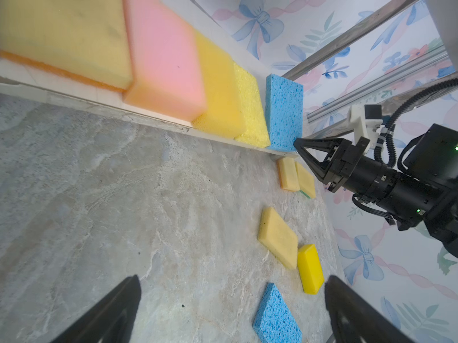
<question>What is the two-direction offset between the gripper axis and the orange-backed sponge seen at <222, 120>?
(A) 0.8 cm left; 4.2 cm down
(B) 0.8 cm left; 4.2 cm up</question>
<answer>B</answer>
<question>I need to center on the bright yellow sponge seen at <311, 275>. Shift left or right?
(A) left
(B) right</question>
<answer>B</answer>
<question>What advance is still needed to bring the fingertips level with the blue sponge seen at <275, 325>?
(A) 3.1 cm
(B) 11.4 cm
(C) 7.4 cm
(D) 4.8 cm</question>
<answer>B</answer>
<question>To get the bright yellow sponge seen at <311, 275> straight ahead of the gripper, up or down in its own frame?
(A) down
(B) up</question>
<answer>A</answer>
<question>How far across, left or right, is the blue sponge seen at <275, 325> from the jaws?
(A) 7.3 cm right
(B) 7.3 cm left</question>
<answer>A</answer>
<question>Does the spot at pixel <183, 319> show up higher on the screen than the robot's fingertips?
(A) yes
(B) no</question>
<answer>B</answer>
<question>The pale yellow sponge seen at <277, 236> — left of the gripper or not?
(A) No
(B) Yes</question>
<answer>A</answer>
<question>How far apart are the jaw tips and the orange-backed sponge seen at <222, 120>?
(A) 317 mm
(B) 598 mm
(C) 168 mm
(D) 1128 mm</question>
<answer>C</answer>
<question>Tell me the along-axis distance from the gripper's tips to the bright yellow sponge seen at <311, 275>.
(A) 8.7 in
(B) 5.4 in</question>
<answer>A</answer>
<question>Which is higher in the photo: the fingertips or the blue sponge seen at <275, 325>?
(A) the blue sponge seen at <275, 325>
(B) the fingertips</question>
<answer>B</answer>
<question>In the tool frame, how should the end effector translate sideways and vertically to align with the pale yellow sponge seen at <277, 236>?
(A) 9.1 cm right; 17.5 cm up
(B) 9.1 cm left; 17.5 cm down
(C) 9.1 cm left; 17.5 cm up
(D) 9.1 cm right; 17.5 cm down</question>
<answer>D</answer>
